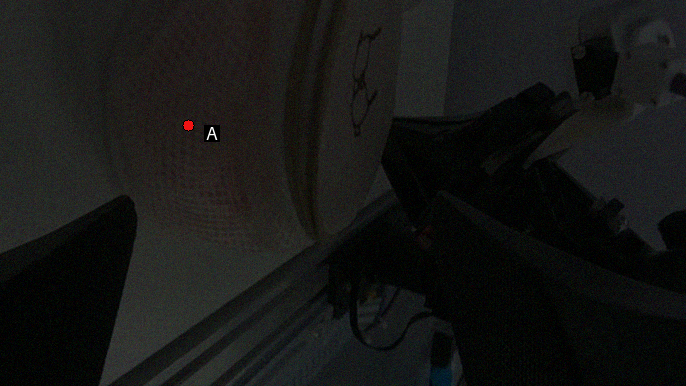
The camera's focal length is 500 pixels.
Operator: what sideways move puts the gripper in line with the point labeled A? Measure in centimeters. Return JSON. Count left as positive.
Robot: {"left_cm": 3.9}
